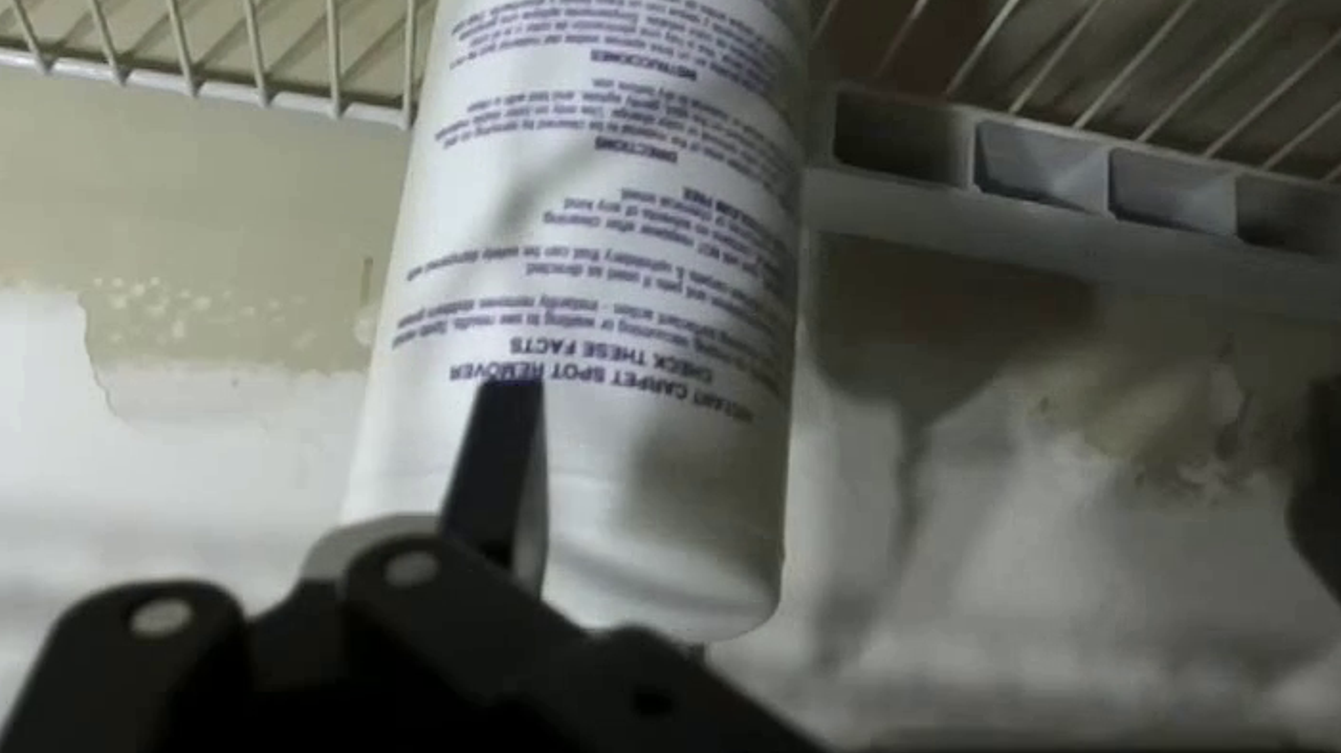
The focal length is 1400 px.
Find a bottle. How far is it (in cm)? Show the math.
Pixel: (626, 94)
Edges: (421, 101), (799, 171)
Apparent size = √((799 − 421)² + (171 − 101)²) = 384 px
Real size ≈ 7.6 cm
Distance = focal length × real size / apparent size = 1400 × 7.6 / 384 = 27.7 cm
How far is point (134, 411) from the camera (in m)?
0.48
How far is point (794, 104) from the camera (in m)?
0.29
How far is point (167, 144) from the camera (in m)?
0.52
